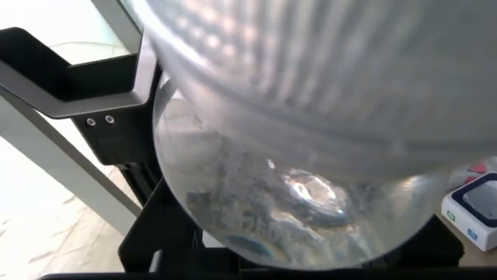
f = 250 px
distance camera the scanner near (475, 209)
(in meters)
0.441 metres.

Let me know the depth of pixel (67, 112). (in meters)
0.204 metres.

Quick one: depth of pixel (464, 215), in meters?
0.441 metres.

Depth ordering question: pixel (143, 132) in front of pixel (40, 124) relative to the camera? Reply YES or NO.
YES.

I'm checking: pixel (120, 89) further than 0.1 metres from the camera? Reply YES or NO.
YES.

Camera distance of pixel (470, 186), in meters?
0.469 metres.

